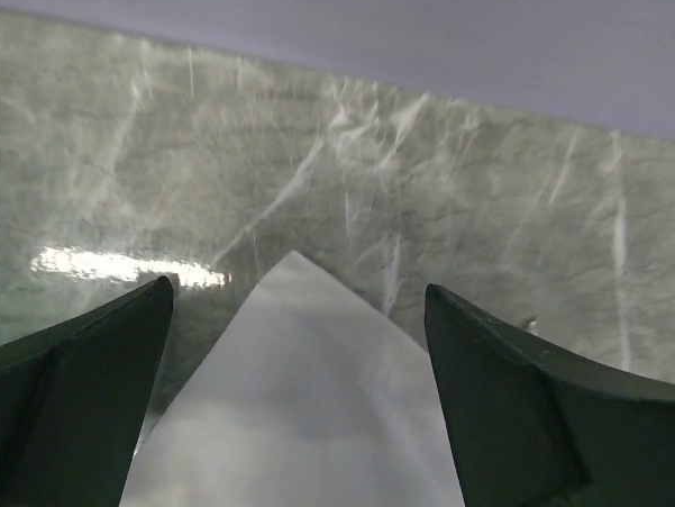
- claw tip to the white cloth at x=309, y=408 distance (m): 0.046
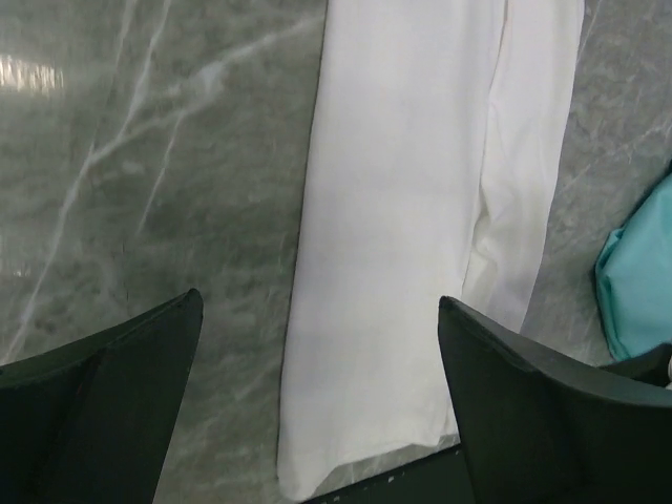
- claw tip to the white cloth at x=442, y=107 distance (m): 0.190
